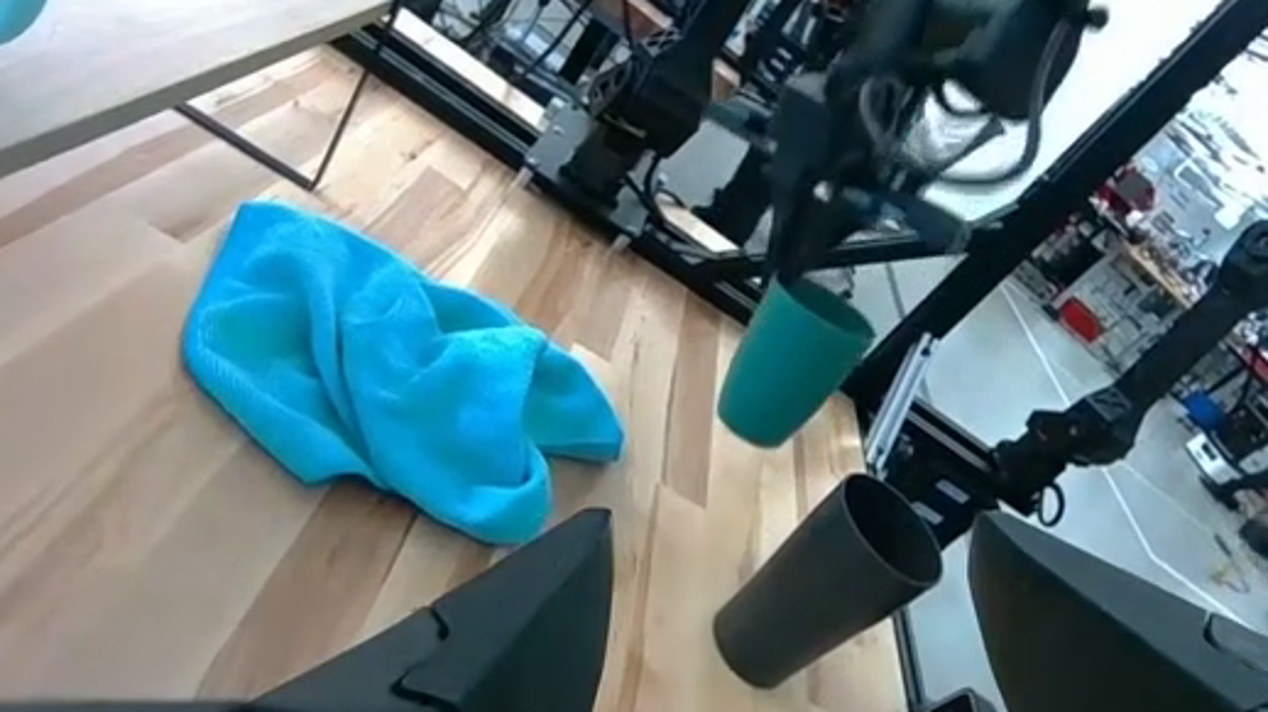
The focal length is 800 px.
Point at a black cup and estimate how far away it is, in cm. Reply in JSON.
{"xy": [857, 561], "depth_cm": 41.6}
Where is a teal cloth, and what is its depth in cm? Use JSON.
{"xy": [378, 373], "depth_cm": 40.7}
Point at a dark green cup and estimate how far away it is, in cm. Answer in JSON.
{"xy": [823, 341], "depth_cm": 50.3}
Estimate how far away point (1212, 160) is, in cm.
485.7
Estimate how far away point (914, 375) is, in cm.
84.4
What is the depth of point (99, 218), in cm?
40.8
